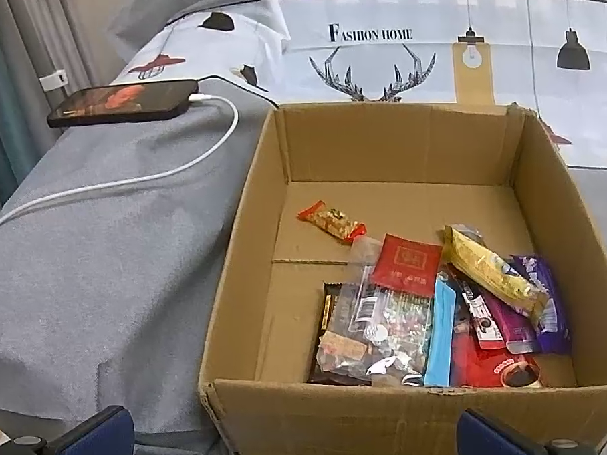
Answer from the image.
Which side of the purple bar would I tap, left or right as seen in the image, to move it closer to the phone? right
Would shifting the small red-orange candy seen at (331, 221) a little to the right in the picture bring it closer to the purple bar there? yes
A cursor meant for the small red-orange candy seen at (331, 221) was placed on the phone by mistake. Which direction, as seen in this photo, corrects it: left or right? right
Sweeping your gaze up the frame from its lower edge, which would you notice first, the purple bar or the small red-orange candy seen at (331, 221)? the purple bar
